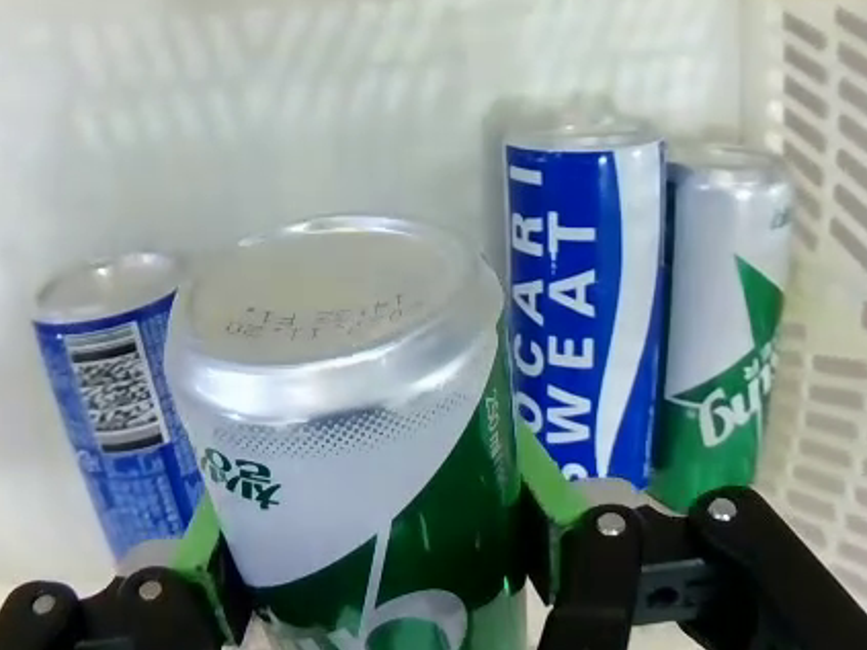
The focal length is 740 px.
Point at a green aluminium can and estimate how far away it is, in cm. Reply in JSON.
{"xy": [339, 374], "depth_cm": 9.1}
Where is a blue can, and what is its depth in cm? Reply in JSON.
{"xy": [101, 314], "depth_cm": 20.5}
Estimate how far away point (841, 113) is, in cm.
20.0
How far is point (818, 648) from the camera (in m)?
0.068
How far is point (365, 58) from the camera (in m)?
0.233
